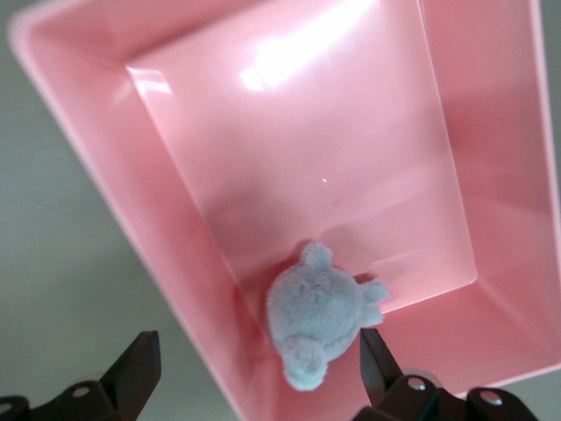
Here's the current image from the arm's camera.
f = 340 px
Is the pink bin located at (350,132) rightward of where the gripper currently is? yes
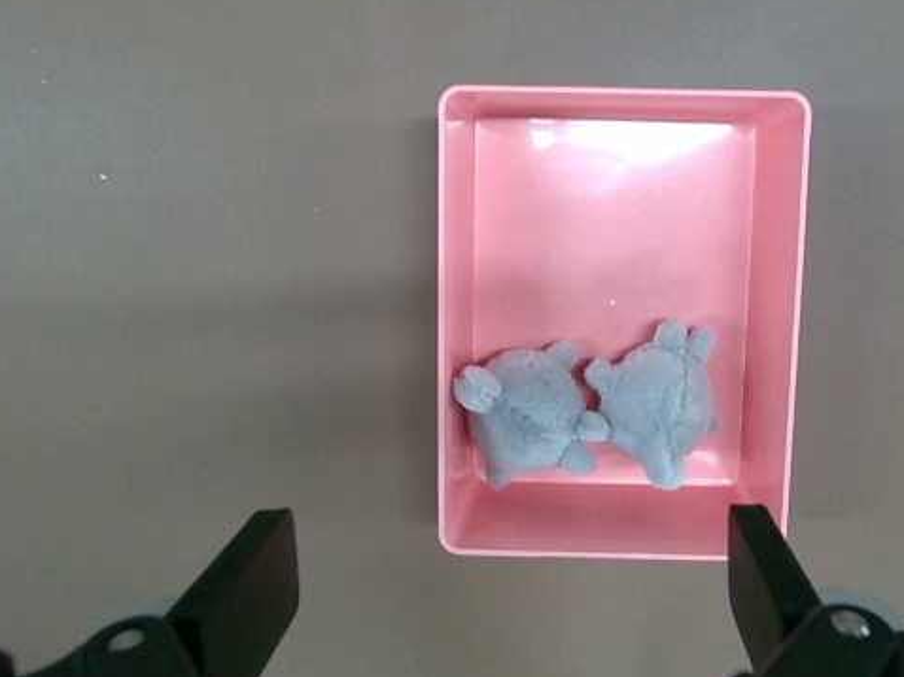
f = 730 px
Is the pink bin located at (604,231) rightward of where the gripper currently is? yes
